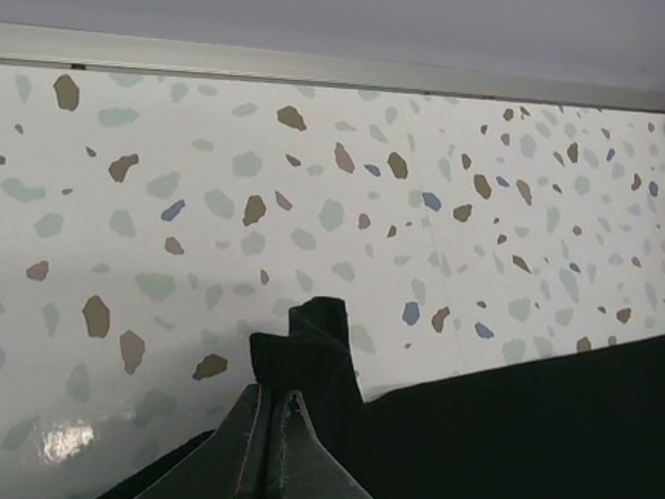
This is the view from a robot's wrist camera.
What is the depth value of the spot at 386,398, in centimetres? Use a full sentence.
The distance from the camera to the spot at 386,398 comes out to 33.9 centimeters.
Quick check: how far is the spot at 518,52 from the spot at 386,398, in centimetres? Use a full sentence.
The distance from the spot at 518,52 to the spot at 386,398 is 30.4 centimeters.
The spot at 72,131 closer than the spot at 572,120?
yep
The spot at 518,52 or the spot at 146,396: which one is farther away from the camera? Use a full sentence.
Comparing the spot at 146,396 and the spot at 518,52, the more distant object is the spot at 518,52.
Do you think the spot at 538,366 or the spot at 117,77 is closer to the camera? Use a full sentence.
Comparing how far the spot at 538,366 and the spot at 117,77 are from the camera, the nearer is the spot at 117,77.
